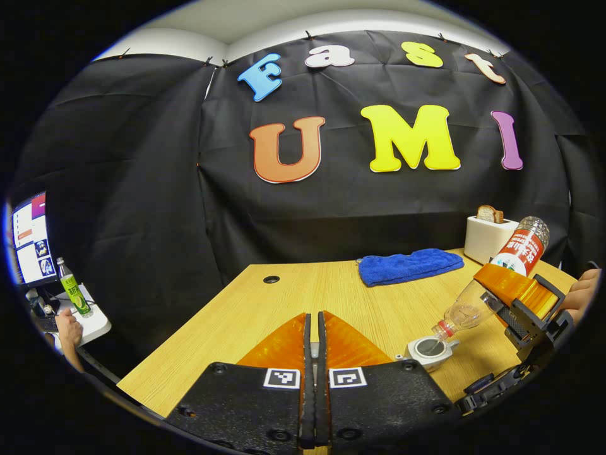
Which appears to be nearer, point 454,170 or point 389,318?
point 389,318

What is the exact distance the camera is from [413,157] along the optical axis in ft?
1.933

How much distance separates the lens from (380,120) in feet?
1.964

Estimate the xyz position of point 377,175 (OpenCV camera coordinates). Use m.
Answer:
(0.257, -0.204, 0.645)

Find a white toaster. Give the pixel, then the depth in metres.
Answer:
[487, 237], 0.428 metres

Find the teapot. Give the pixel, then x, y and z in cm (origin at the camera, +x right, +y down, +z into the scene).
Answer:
(429, 351), at (16.6, 19.0, 18.1)

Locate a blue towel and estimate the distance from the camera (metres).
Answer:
(408,265), 0.548 metres

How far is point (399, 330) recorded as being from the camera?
30.9 cm

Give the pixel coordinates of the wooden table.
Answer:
(305, 297)

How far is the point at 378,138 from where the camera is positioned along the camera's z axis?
61.8 centimetres

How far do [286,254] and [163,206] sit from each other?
1.769 ft

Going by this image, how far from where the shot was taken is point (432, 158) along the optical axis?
1.849 feet

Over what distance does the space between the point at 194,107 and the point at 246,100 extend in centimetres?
27.1

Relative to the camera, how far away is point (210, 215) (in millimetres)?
810

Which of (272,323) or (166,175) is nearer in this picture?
(272,323)

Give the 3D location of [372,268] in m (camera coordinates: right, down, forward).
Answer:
(0.208, 0.141, 0.568)

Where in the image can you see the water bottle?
[521,249]

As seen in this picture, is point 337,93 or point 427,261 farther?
point 337,93

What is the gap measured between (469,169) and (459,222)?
230 mm

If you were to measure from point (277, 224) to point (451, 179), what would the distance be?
677mm

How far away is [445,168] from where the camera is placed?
0.554 meters

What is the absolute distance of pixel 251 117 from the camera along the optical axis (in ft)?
2.453
